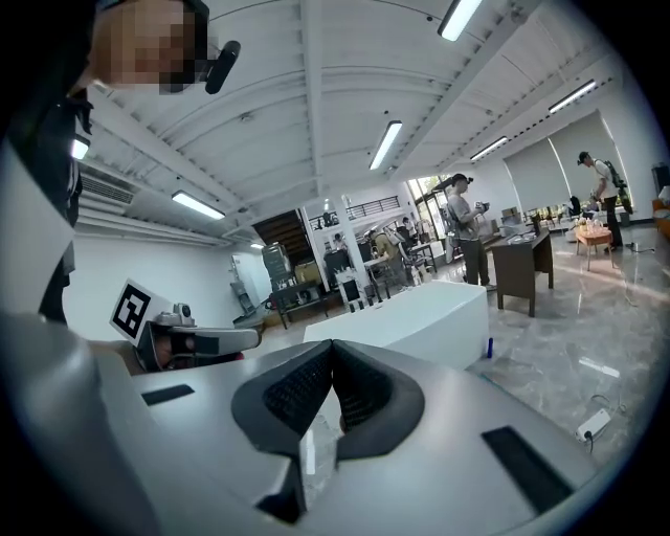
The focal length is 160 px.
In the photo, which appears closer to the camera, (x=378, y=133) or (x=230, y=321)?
(x=378, y=133)

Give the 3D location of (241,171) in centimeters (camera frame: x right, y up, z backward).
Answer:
(-148.4, 148.9, -209.2)

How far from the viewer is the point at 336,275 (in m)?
3.33

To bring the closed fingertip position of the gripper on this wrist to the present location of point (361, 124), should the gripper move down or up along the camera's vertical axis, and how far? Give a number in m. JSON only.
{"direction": "up", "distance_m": 2.156}

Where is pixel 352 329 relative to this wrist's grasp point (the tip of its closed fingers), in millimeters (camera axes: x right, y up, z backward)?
(149, -464, -1093)

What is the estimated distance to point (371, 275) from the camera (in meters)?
3.70

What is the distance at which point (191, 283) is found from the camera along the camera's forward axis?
2.75 metres

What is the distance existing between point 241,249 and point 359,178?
4711 millimetres

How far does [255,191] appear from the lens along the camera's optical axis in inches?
111.64

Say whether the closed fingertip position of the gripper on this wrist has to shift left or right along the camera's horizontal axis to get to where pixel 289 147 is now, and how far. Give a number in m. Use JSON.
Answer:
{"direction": "left", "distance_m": 0.662}

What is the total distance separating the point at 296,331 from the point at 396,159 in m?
4.40

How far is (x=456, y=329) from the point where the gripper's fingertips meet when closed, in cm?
121.6

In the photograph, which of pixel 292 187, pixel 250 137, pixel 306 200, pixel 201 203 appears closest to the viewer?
pixel 250 137

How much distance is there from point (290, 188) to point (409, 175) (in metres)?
3.25

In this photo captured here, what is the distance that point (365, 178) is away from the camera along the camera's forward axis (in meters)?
3.79

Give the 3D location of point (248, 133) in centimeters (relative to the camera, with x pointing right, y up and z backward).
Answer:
(-105.1, 160.8, -146.3)

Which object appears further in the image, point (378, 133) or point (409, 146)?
point (409, 146)

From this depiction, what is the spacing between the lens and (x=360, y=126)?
1.93m

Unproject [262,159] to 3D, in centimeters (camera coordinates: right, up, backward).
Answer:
(-110.6, 160.8, -204.0)

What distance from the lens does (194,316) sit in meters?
2.54

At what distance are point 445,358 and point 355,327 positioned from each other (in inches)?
28.19

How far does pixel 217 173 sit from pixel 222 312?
10.775 ft

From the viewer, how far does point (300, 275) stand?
12.246ft

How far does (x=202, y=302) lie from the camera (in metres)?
2.93

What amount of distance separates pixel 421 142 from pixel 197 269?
548.3cm

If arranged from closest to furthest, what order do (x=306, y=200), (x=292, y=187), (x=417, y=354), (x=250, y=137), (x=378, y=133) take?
(x=417, y=354) < (x=250, y=137) < (x=378, y=133) < (x=292, y=187) < (x=306, y=200)

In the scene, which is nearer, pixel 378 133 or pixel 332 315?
pixel 378 133
